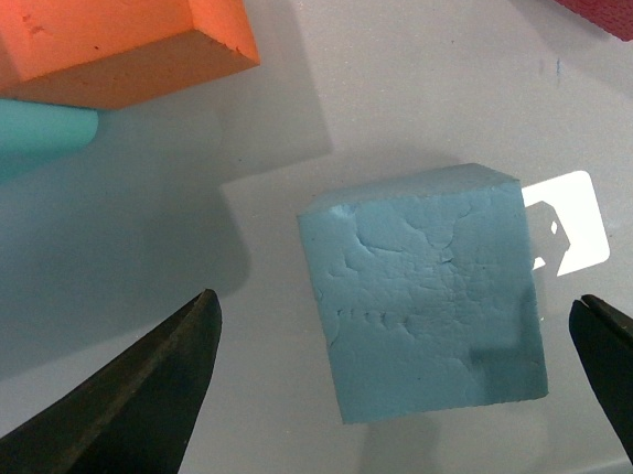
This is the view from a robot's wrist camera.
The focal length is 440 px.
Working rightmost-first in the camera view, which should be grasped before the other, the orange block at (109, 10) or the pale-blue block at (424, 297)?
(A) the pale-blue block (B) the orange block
A
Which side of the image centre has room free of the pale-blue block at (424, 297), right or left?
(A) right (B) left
B
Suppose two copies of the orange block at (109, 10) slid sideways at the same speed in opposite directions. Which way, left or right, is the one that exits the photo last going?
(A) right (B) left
A
